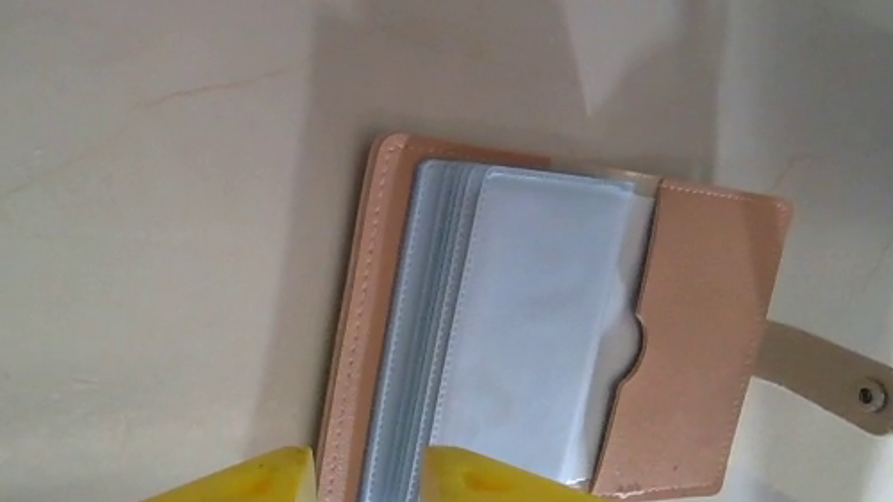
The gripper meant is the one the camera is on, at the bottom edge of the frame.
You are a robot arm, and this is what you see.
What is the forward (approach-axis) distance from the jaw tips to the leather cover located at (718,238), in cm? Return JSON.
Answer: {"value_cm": 12.4}
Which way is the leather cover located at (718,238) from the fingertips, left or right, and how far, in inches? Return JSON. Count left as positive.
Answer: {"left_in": -4.3}
